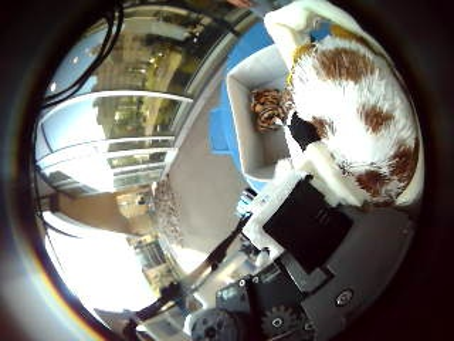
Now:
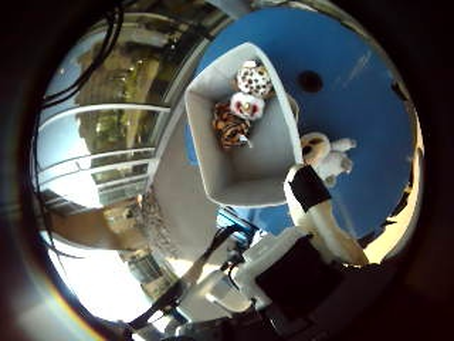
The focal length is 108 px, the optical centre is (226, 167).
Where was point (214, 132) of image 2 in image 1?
[252, 115]
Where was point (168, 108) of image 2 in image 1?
[190, 99]
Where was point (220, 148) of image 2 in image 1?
[256, 129]
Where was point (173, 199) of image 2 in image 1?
[188, 188]
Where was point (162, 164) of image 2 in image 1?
[180, 153]
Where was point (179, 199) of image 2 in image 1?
[194, 189]
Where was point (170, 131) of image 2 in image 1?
[191, 121]
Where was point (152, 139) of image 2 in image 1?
[172, 129]
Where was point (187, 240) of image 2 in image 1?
[197, 230]
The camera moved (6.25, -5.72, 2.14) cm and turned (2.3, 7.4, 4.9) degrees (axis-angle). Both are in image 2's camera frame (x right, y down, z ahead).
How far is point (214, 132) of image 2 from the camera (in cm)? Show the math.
Match in image 1: (252, 115)
Lens distortion: small
Without the rotation = (252, 115) rotated by (-2.3, -7.4, -4.9) degrees = (233, 120)
Disparity in x = 233 − 214 = 19 px
Pixels from centre = 233 − 226 = 7 px
Depth = (focal length × move right − pixels from centre × move ahead) / disparity = (108 × 6.25 − 7 × 2.14) / 19 = (675 − 14.98) / 19 = 660.02 / 19 = 34.7 cm
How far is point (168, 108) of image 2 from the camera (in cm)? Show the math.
Match in image 1: (190, 99)
Lens distortion: too large to triangulate
Estimated depth ≈ 151.6 cm
